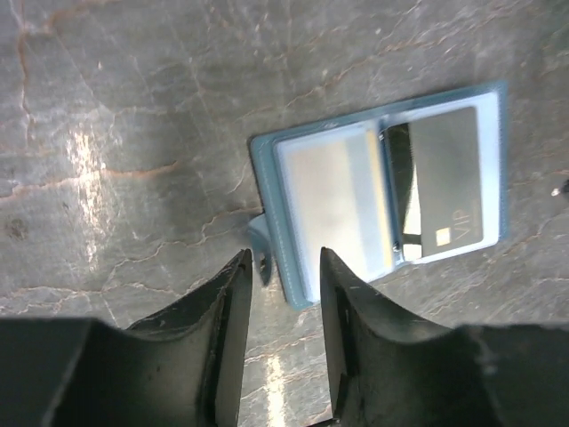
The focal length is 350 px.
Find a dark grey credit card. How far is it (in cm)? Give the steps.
Position in the image: (446, 182)
Edges: (441, 114), (455, 248)
Size in the image = sqrt((455 - 441)**2 + (248 - 114)**2) = 135 px
Real size ~ 8.8 cm
Depth = focal length * real size / size in the image = 350 * 8.8 / 135 = 22.8 cm
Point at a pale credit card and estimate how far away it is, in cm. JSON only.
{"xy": [331, 200], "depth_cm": 20.3}
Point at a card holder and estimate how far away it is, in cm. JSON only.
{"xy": [284, 268], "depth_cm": 20.5}
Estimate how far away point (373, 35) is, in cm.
19.1
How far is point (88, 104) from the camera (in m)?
0.152
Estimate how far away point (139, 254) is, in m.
0.175
